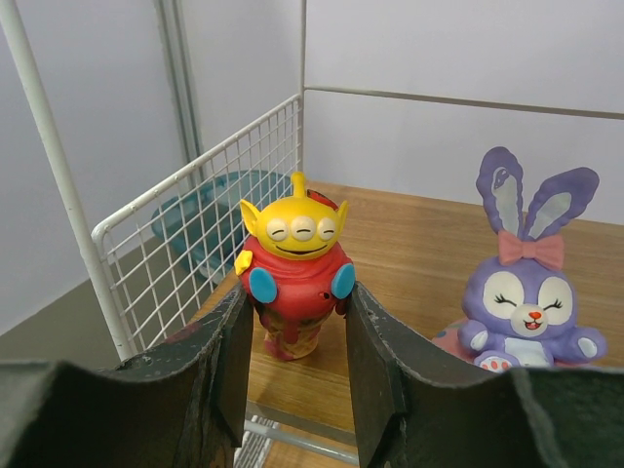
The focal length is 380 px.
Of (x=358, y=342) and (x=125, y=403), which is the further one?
(x=358, y=342)

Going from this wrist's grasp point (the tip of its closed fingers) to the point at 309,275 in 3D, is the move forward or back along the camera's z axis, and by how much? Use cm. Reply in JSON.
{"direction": "back", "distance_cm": 2.5}

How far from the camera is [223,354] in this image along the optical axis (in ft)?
0.27

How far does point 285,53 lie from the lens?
22.90 inches

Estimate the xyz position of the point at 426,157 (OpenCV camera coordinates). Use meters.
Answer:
(0.173, -0.120, 0.574)

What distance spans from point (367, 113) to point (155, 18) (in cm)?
37.8

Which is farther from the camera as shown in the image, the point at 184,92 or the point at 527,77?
the point at 184,92

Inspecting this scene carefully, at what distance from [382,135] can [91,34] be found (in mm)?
443

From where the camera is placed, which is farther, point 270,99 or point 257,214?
point 270,99

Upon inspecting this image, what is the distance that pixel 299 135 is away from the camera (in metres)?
0.28

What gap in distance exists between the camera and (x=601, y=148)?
475mm

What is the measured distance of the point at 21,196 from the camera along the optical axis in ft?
1.68

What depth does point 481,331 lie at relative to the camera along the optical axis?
12.5cm

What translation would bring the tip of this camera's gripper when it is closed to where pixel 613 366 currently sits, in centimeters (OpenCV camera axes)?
(12.8, 3.3, 0.6)

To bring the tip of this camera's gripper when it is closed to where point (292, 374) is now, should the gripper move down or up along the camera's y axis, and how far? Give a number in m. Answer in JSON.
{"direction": "down", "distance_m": 0.035}

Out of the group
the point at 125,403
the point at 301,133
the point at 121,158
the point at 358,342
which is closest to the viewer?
the point at 125,403

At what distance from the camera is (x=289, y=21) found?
0.56m

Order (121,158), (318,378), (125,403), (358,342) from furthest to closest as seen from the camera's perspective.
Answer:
(121,158) → (318,378) → (358,342) → (125,403)

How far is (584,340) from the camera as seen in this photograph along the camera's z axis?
12.3 cm

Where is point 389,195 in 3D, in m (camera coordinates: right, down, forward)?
(0.058, -0.031, 0.284)

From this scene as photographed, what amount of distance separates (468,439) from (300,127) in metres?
0.26

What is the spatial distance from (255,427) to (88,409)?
122mm

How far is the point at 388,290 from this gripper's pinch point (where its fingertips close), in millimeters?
64

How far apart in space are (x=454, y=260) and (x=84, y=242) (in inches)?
7.17

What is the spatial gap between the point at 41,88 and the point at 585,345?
0.572 feet

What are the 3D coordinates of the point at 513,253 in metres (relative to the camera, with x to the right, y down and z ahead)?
(0.070, 0.005, 0.131)

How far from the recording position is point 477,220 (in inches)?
9.94
